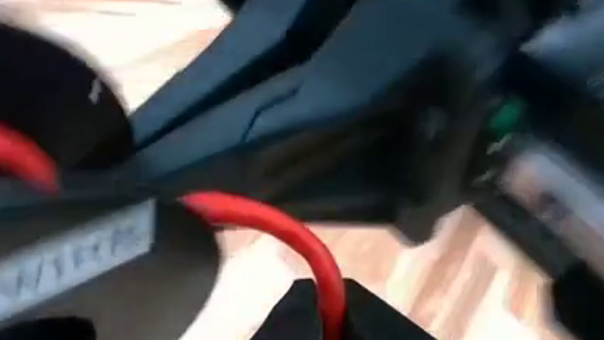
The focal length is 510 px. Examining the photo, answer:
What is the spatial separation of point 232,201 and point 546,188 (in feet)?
0.212

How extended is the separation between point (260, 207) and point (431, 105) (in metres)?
0.038

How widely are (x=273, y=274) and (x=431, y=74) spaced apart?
0.259 metres

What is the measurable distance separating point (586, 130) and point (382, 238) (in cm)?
31.6

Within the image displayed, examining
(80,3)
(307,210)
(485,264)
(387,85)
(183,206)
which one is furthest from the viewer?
(485,264)

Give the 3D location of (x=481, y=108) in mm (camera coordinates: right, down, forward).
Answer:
(33, -11, 99)

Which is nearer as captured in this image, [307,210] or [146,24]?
[307,210]

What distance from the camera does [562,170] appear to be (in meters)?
0.105

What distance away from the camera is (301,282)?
0.101 metres

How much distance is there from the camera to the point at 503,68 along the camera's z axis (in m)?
0.098

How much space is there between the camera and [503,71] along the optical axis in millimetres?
99

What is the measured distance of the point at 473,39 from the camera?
92mm

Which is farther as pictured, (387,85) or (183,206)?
(387,85)

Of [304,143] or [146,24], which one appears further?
[146,24]

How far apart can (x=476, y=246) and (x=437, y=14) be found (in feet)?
1.337

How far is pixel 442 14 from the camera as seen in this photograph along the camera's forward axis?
0.094m

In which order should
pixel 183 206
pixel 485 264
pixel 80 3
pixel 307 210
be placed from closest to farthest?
pixel 183 206 < pixel 307 210 < pixel 80 3 < pixel 485 264

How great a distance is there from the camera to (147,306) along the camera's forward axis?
82 mm

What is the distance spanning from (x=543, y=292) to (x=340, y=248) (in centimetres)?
21.9

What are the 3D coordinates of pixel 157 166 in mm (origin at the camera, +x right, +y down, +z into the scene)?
(-27, -1, 93)

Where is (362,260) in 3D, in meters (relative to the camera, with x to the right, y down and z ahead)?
(0.045, 0.069, 0.383)

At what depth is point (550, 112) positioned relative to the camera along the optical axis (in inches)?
3.98

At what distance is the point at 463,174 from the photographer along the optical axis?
0.371 feet
